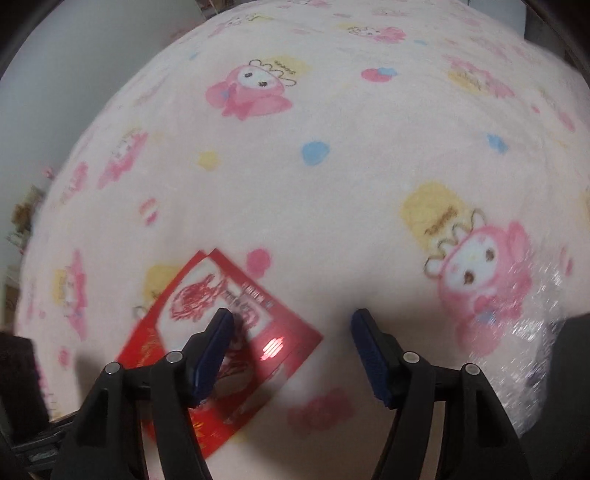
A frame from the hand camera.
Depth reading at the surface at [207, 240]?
13.2 cm
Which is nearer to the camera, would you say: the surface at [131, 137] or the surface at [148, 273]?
The surface at [148, 273]
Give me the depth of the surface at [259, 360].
10.5 cm
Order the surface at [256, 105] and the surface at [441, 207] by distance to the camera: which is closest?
The surface at [441, 207]
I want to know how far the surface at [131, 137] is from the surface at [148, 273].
17.7 cm
